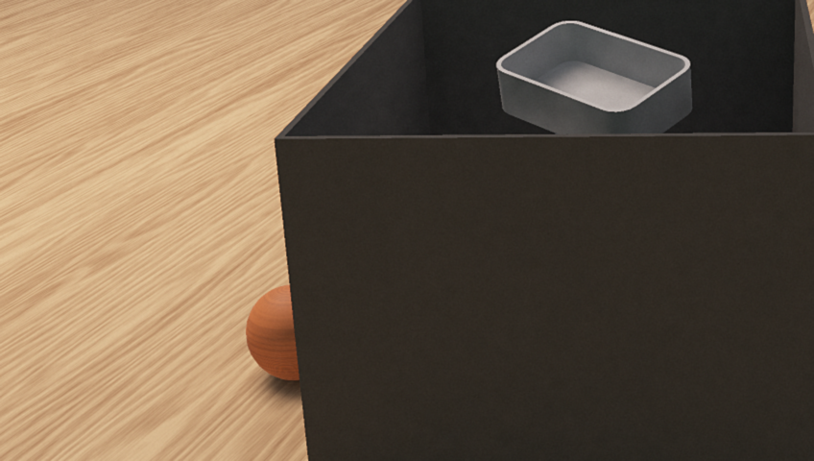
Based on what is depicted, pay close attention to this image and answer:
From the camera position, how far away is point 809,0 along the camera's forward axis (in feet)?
6.702

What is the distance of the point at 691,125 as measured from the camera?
1.166m

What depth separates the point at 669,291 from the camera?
797mm

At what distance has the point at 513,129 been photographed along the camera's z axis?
1.197 metres

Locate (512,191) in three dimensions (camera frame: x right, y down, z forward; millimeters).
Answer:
(57, -21, 795)

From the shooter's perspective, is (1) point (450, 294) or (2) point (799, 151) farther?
(1) point (450, 294)

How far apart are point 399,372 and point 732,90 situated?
44.1cm

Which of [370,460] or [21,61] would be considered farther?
[21,61]

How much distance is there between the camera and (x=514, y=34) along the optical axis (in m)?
1.169

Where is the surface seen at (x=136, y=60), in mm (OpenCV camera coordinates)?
(-366, -230, 1985)

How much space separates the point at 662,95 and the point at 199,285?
0.434 metres

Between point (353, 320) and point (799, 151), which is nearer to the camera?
point (799, 151)

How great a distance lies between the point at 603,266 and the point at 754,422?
0.123 meters

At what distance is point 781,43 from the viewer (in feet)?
3.703

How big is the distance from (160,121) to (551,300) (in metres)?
0.963

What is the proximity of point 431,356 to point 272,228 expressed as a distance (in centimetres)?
50.8

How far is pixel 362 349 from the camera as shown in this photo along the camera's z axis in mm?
848

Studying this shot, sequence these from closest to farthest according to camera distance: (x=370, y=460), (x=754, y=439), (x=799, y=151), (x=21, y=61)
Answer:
(x=799, y=151) < (x=754, y=439) < (x=370, y=460) < (x=21, y=61)

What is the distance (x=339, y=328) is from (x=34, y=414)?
0.912 feet

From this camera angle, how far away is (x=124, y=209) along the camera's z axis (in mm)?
1401

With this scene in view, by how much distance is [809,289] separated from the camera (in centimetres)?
78.0

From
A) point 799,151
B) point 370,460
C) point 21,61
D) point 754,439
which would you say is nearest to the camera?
point 799,151

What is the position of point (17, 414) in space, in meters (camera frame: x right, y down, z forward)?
(-0.268, 0.126, 1.008)
